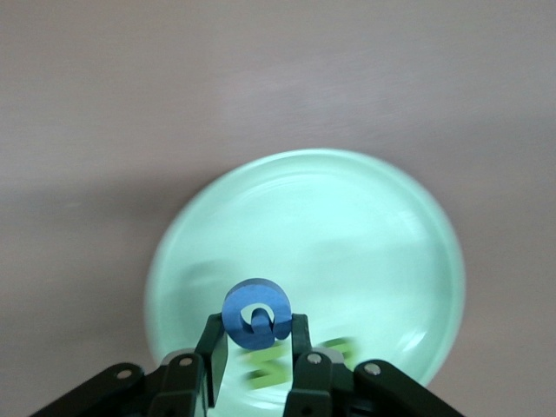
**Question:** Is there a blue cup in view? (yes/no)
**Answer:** No

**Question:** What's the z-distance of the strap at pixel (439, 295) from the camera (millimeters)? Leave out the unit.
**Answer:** Not found

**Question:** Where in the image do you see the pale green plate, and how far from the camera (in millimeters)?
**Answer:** (381, 261), 233 millimetres

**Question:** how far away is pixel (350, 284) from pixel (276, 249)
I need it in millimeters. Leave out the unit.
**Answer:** 58

